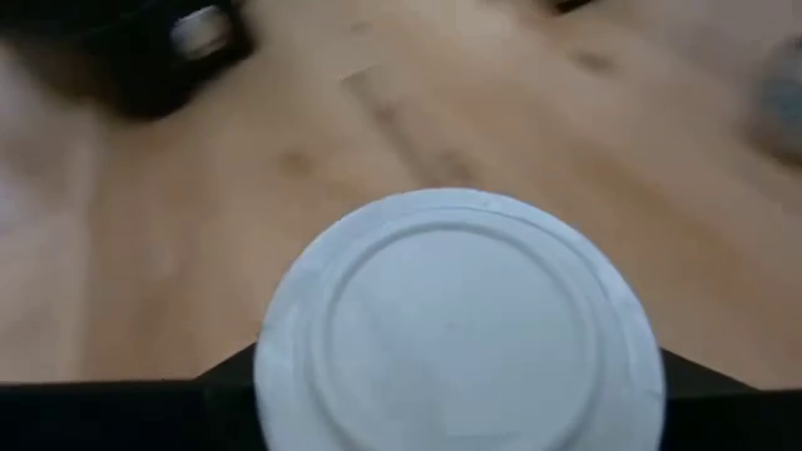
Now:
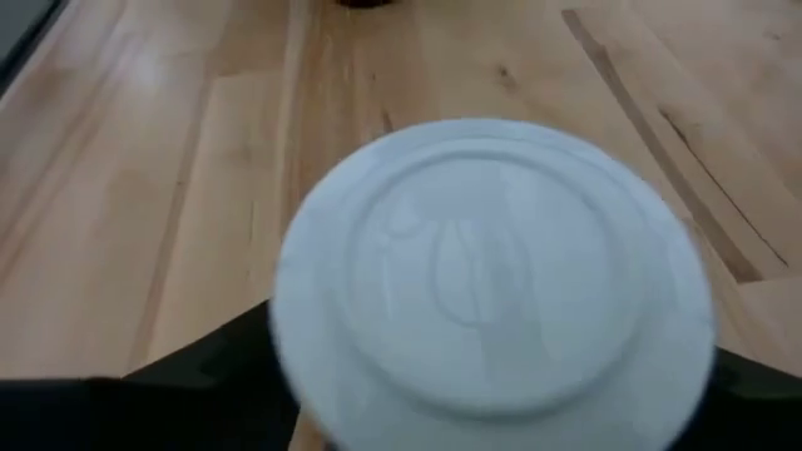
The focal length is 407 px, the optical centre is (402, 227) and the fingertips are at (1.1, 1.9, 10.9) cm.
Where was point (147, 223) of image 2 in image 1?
out of view
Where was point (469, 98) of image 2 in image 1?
[262, 195]
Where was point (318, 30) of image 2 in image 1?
[106, 164]
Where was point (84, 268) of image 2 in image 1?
out of view
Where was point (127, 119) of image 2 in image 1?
out of view
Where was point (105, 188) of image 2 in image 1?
out of view
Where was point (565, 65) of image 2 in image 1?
[354, 136]
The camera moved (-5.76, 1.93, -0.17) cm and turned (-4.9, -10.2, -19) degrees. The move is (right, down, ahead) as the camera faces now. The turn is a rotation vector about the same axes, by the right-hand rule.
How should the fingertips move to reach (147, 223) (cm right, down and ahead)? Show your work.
In image 1: out of view, so can't triangulate
Depth ≈ 18.9 cm
Right of the camera ≈ -12.0 cm
Down from the camera ≈ -0.2 cm
From the fingertips = (right, down, depth) − fingertips = (-12.0, -0.2, 18.9) − (1.1, 1.9, 10.9) = (-13.1, -2.1, 8.0) cm
Would closing now pinch that exact spot? no
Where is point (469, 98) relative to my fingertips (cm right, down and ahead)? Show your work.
In image 1: (262, 195)
Lens distortion: small
With the camera's turn undone = (262, 195) rotated by (4.9, 10.2, 19) degrees = (359, 131)
Disparity in x = 359 − 469 = -110 px
Pixels from centre = 359 − 402 = -43 px
Depth = (focal length × move right − pixels from centre × move ahead) ÷ disparity = (407 × (-5.76) − (-43) × (-0.17)) ÷ (-110) = (-2344.32 − 7.31) ÷ (-110) = -2351.63 ÷ (-110) = 21.4 cm
Right of the camera = (x − centre x) × depth ÷ focal length = (469 − 402) × 21.4 ÷ 407 = 3.5 cm
Down from the camera = (y − centre y) × depth ÷ focal length = (98 − 227) × 21.4 ÷ 407 = -6.8 cm
From the fingertips = (right, down, depth) − fingertips = (3.5, -6.8, 21.4) − (1.1, 1.9, 10.9) = (2.4, -8.7, 10.5) cm
Would closing now pinch that exact spot? no
